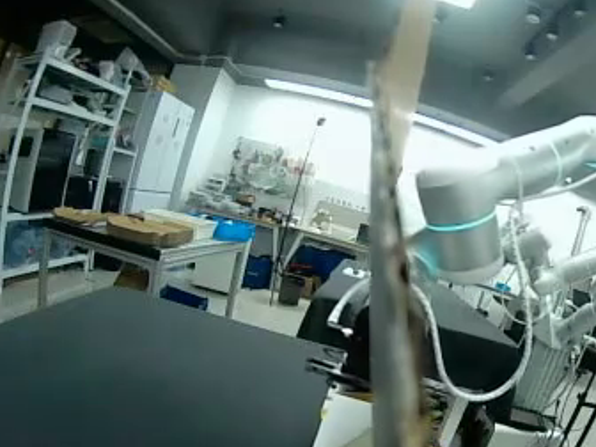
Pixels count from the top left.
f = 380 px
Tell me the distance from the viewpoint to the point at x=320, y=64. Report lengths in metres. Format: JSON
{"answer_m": 4.315}
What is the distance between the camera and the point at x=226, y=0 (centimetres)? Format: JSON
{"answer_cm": 386.7}
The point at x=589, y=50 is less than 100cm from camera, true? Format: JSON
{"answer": false}
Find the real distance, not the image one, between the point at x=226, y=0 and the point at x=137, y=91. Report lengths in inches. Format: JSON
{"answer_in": 58.2}
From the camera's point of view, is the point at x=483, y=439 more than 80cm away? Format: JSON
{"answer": true}
